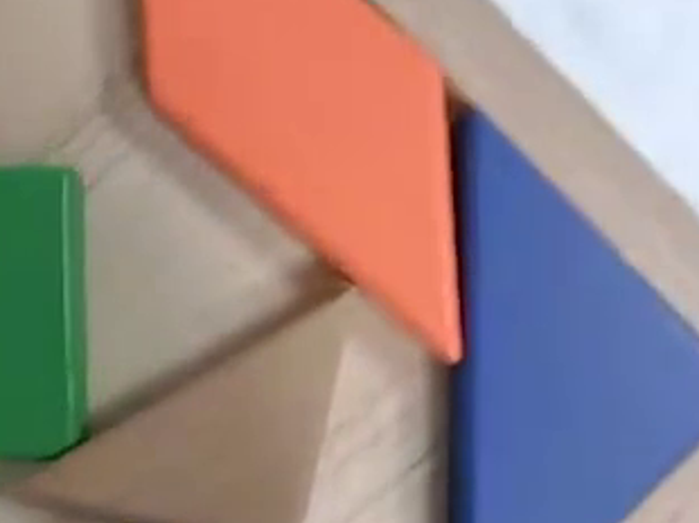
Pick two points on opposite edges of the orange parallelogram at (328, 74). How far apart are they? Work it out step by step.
Real size ≈ 2.7 cm
Endpoints: (237, 176), (382, 15)
Apparent size = √((382 - 237)² + (176 - 15)²) = 217 px
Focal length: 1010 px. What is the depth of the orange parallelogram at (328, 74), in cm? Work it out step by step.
Distance = focal length × real size / apparent size = 1010 × 2.7 / 217 = 12.6 cm
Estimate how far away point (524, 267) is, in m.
0.131
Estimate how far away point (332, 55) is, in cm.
12.9
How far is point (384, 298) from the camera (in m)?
0.132
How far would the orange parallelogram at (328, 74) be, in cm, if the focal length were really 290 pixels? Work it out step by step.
Distance = focal length × real size / apparent size = 290 × 2.7 / 217 = 3.6 cm
